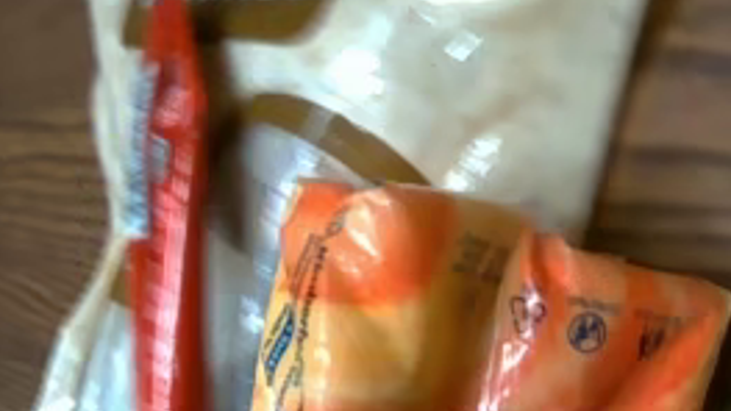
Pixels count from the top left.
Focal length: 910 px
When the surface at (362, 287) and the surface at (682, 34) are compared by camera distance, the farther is the surface at (682, 34).
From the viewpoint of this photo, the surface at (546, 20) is 5 inches away.
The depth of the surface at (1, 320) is 12 inches.
